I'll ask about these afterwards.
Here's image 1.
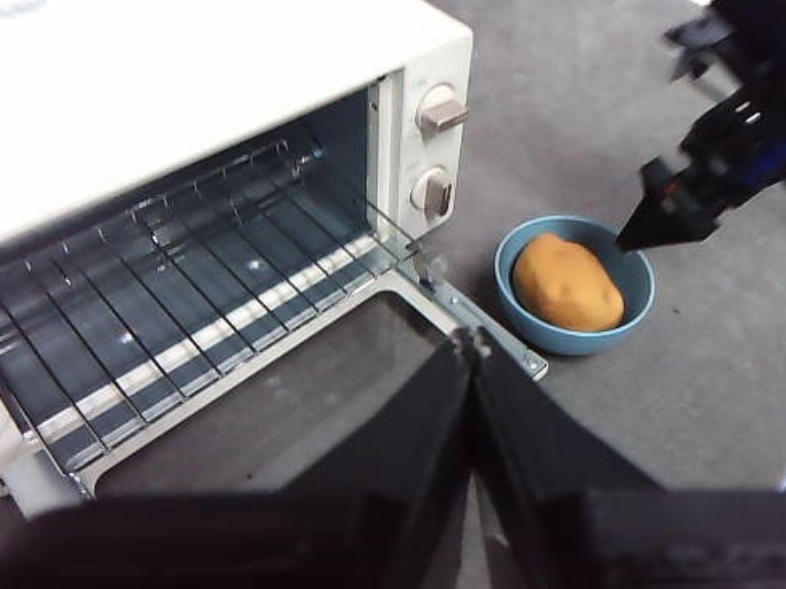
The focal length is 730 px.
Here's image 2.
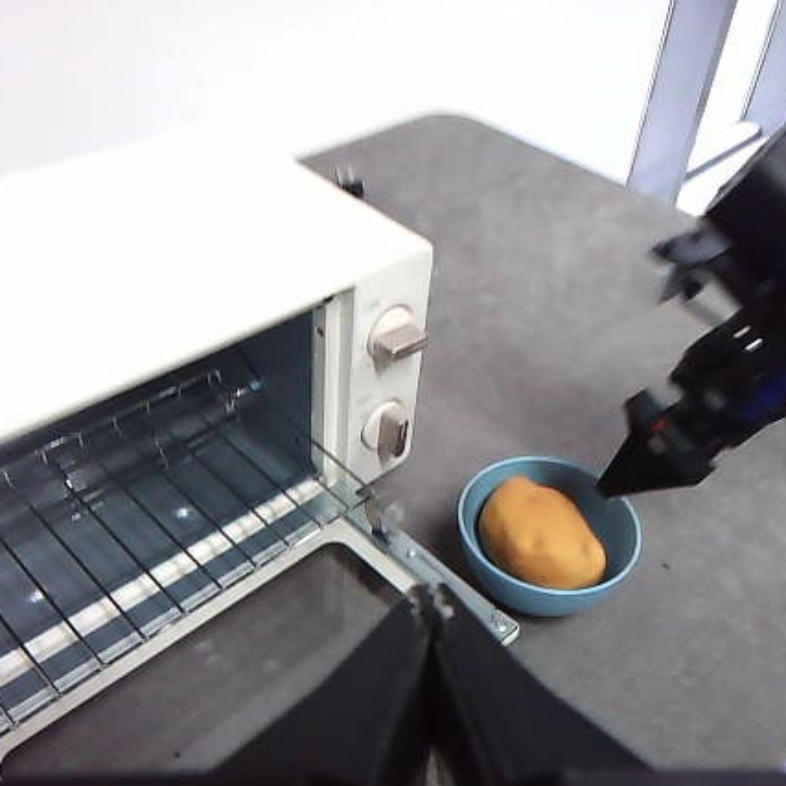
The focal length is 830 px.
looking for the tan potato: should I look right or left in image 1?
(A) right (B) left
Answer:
A
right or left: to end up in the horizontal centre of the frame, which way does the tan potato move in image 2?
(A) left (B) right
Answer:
A
